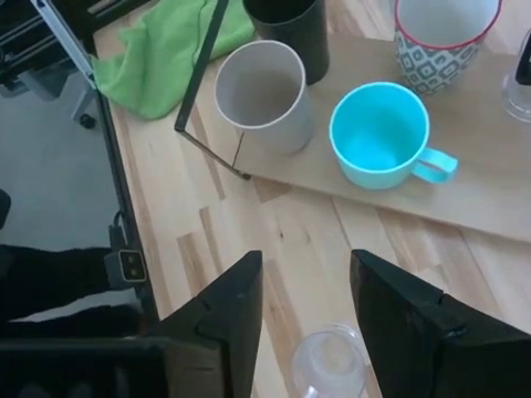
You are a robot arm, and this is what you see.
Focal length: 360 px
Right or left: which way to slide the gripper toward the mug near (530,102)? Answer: Right
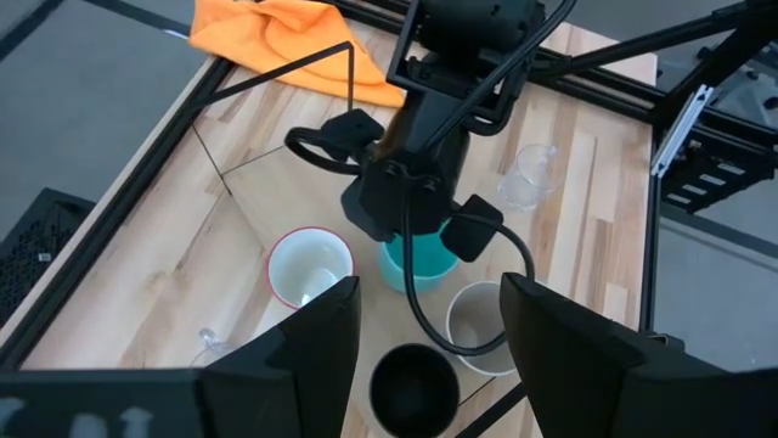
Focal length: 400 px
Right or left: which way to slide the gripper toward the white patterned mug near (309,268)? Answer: Left
